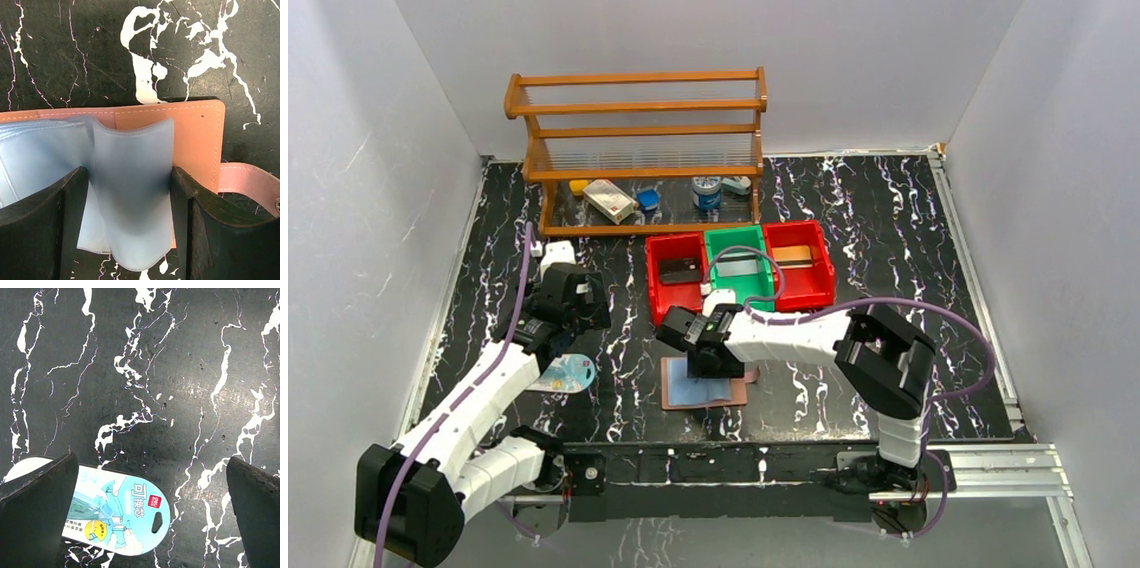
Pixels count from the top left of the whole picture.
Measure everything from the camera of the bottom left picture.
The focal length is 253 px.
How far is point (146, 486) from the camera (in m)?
0.25
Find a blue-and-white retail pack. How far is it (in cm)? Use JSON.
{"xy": [127, 515], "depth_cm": 24.8}
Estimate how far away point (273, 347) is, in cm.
23.5
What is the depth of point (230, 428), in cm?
24.1
